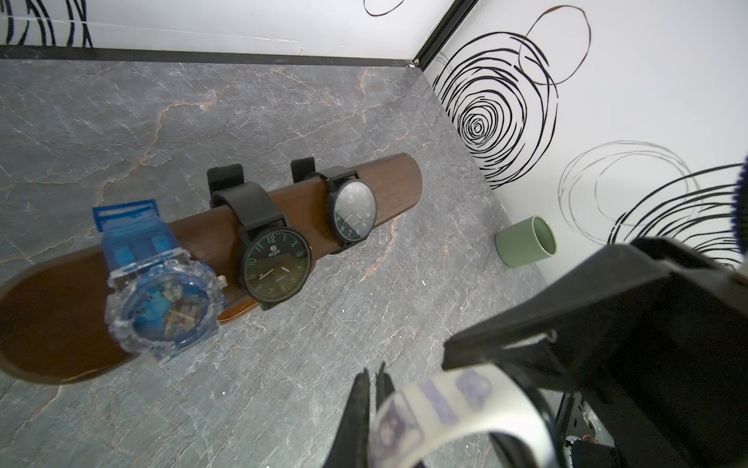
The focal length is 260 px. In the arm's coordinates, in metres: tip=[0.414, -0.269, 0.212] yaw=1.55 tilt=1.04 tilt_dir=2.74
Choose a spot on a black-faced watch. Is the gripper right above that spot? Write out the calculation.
Black-faced watch: at (276, 259)
Spot straight below the gripper: (372, 384)
Offset right in the image ≈ -0.031 m
Offset up in the image ≈ 0.054 m
Image right, in the arm's axes = (cos(yaw), sin(yaw)) = (cos(1.55), sin(1.55)) = (0.021, 1.000)
Image up, in the arm's axes = (-sin(yaw), cos(yaw)) = (-1.000, 0.021)
Move = offset right × image right + offset up × image up = -0.031 × (0.021, 1.000) + 0.054 × (-1.000, 0.021) = (-0.055, -0.030) m
Goal = tip + move = (0.414, -0.269) + (-0.055, -0.030) = (0.359, -0.299) m
Length of the move = √((-0.055)² + (-0.030)²) = 0.063 m
Lined up (within 0.02 m)? 0.063 ≥ 0.02, so no
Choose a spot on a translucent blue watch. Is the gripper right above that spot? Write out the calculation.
Translucent blue watch: at (164, 303)
Spot straight below the gripper: (372, 384)
Offset right in the image ≈ -0.073 m
Offset up in the image ≈ 0.027 m
Image right, in the arm's axes = (cos(yaw), sin(yaw)) = (cos(1.55), sin(1.55)) = (0.021, 1.000)
Image up, in the arm's axes = (-sin(yaw), cos(yaw)) = (-1.000, 0.021)
Move = offset right × image right + offset up × image up = -0.073 × (0.021, 1.000) + 0.027 × (-1.000, 0.021) = (-0.029, -0.072) m
Goal = tip + move = (0.414, -0.269) + (-0.029, -0.072) = (0.385, -0.341) m
Length of the move = √((-0.029)² + (-0.072)²) = 0.078 m
Lined up (within 0.02 m)? 0.078 ≥ 0.02, so no
